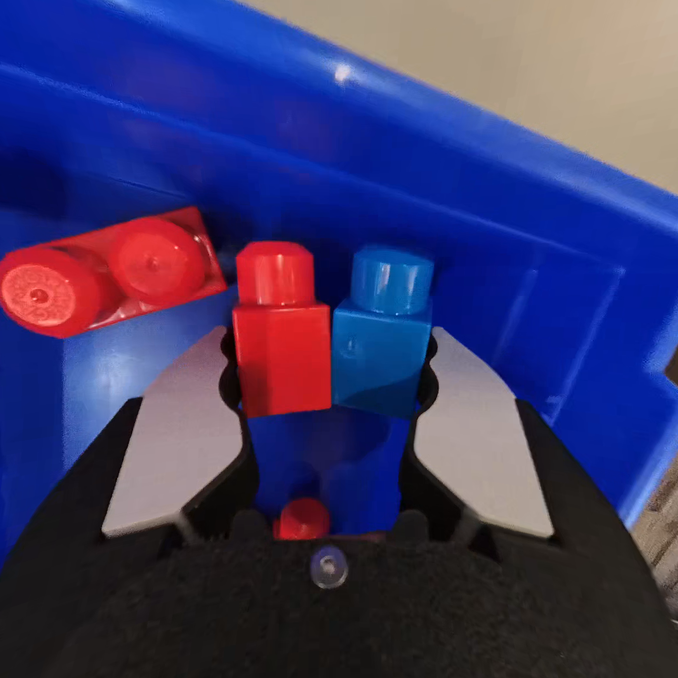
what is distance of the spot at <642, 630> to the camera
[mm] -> 45
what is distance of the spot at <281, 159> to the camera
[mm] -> 67
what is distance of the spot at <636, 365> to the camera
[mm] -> 82
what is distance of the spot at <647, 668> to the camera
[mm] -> 42
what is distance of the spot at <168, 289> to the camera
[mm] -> 98
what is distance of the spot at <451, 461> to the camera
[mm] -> 70
